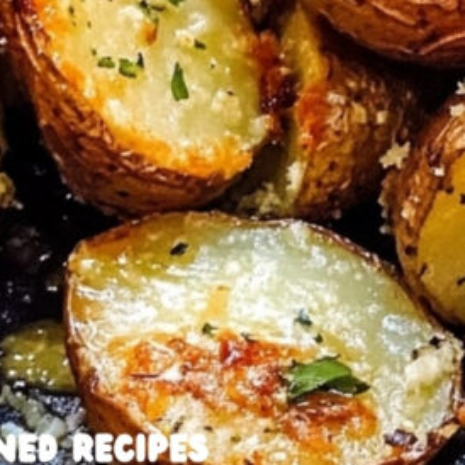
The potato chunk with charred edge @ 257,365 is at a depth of 26 cm.
